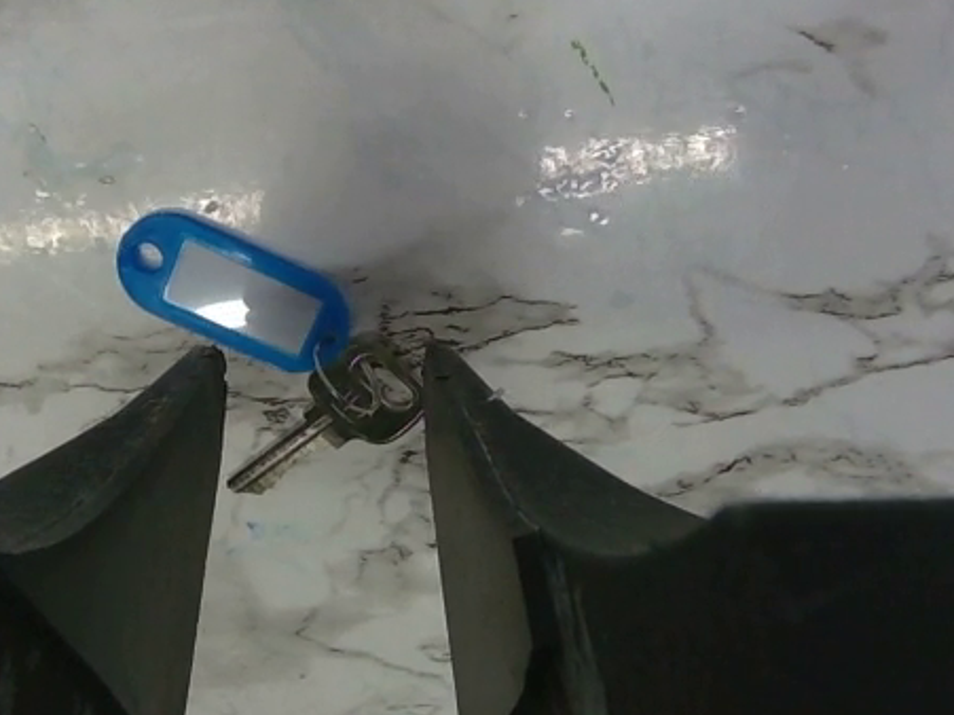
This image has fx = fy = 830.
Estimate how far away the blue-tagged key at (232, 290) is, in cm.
16.8
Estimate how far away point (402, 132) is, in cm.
15.4
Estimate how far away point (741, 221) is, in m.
0.155
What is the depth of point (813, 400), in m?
0.169
